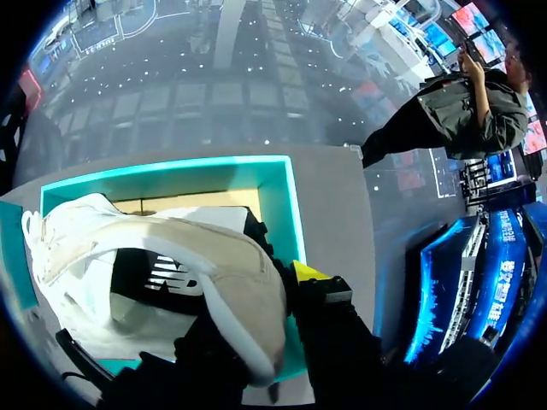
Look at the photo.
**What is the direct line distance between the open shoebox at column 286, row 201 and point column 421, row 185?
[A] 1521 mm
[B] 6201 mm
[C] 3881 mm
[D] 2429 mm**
D

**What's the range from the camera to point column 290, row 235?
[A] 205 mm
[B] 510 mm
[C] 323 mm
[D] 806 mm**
A

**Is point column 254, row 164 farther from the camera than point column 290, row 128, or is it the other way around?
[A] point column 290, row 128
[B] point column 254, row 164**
A

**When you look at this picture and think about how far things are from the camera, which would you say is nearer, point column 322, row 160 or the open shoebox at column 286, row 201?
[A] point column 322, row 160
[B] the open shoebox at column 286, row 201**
B

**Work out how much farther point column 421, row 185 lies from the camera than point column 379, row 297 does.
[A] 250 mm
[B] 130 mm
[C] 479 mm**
C

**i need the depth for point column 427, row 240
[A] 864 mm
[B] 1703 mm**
B

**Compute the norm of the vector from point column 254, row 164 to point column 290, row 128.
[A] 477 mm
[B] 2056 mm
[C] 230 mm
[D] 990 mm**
D

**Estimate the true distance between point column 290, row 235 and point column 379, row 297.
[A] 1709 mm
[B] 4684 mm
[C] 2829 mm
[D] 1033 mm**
A

